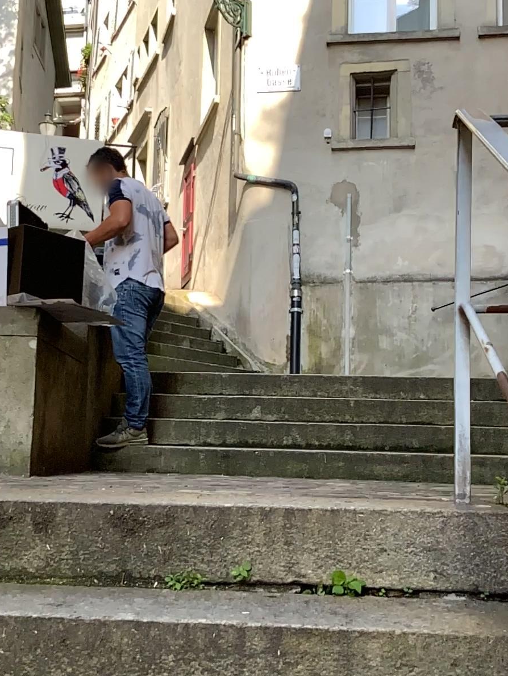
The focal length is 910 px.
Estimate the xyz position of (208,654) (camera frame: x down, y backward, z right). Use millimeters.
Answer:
(545, -1554, -78)

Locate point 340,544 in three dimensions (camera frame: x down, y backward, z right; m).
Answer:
(0.43, -1.89, 0.18)

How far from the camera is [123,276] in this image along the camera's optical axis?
4829 millimetres

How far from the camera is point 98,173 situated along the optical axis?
4.77 metres

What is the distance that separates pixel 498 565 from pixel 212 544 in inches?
23.1

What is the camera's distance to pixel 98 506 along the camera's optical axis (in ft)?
6.42

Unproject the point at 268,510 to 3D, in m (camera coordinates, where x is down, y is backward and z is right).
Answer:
(0.37, -1.94, 0.03)

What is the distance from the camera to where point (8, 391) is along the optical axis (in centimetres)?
351

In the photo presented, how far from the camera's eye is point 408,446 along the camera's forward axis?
4.74 m

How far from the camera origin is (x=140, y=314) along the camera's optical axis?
16.0ft

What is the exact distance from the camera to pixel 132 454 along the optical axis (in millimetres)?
4459

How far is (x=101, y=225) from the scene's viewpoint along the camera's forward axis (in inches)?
191

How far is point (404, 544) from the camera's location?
6.16 ft
